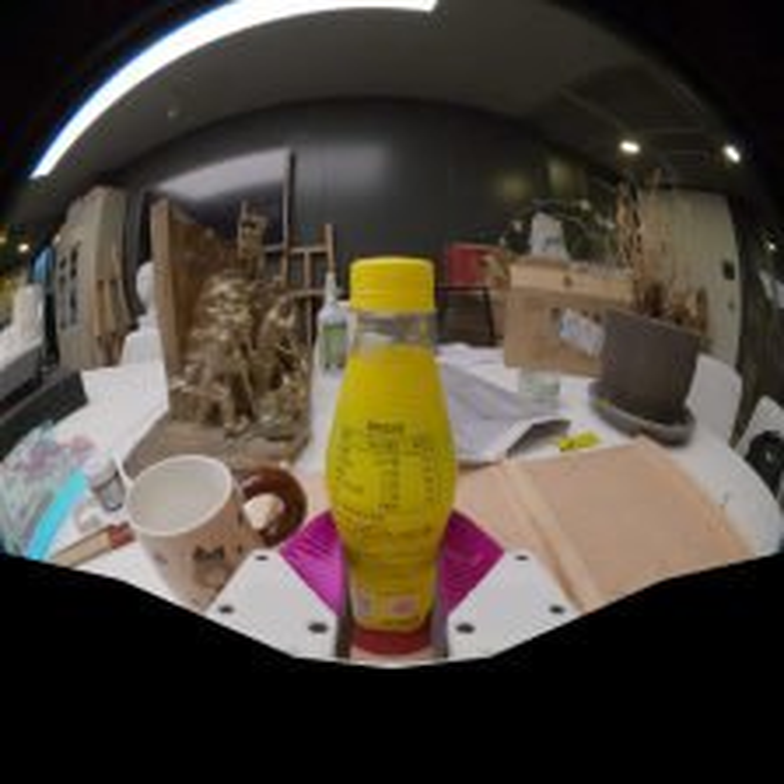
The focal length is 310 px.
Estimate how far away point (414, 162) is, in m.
1.924
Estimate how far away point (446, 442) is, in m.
0.111
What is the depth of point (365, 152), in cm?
185.4
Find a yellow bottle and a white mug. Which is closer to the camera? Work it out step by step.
Yellow bottle: pixel (390, 453), depth ~ 10.3 cm
White mug: pixel (187, 512), depth ~ 18.3 cm
Comparison: 10.3 < 18.3
Closer: yellow bottle
